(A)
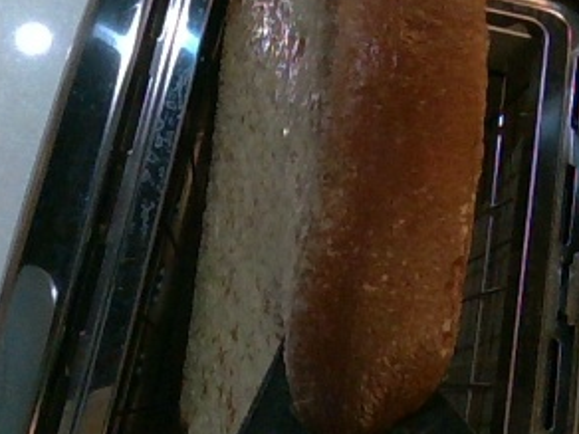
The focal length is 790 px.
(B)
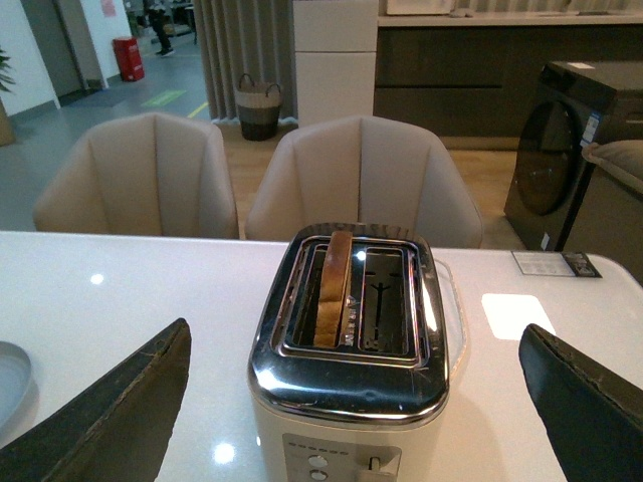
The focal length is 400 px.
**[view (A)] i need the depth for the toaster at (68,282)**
18.5 cm.

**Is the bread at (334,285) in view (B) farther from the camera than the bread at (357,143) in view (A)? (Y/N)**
Y.

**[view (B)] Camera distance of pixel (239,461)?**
42.6 cm.

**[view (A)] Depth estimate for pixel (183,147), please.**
19.8 cm.

